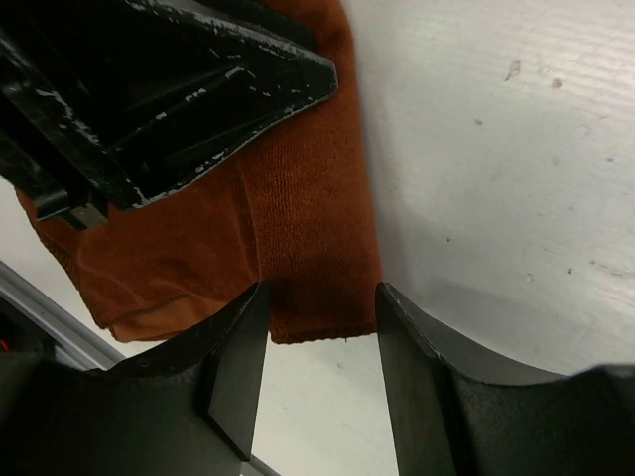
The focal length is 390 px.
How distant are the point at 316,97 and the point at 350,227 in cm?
5.1

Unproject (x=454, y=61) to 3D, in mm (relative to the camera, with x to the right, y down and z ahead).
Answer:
(49, -69, 147)

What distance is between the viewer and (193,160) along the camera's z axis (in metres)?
0.13

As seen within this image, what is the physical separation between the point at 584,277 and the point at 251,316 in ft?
0.41

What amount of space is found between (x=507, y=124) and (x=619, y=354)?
3.86 inches

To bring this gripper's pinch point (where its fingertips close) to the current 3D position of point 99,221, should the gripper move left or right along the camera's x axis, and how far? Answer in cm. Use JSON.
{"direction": "left", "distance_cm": 6.9}

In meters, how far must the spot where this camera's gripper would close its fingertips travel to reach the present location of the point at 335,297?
0.01

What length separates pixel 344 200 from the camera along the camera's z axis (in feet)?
0.52

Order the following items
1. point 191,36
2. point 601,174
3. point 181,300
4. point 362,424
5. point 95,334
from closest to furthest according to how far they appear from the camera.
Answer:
point 191,36 → point 601,174 → point 362,424 → point 181,300 → point 95,334

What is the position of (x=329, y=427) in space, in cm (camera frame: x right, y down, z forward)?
(0.3, 10.8, 22.8)

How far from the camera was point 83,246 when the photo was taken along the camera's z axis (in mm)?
252

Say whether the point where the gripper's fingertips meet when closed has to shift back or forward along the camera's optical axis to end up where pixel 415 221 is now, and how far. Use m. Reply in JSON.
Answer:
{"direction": "forward", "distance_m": 0.022}

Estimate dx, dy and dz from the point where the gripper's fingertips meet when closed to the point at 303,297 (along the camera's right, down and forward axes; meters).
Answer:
(-0.008, 0.004, 0.011)

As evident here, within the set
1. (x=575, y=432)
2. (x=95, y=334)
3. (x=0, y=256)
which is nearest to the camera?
(x=575, y=432)

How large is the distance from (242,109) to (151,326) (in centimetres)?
19.1

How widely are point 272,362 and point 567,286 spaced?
0.16m

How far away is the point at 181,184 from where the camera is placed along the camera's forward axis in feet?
0.43

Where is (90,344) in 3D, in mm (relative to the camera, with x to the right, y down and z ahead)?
(-202, 86, 332)

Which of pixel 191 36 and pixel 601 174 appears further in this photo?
pixel 601 174

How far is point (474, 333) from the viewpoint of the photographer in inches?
6.79

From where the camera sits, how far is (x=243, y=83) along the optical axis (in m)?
0.12

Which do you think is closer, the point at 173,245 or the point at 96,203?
the point at 96,203

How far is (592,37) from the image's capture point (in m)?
0.13

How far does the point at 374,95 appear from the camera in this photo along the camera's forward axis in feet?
0.54

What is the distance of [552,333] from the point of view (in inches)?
6.19

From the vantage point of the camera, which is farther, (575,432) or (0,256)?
(0,256)
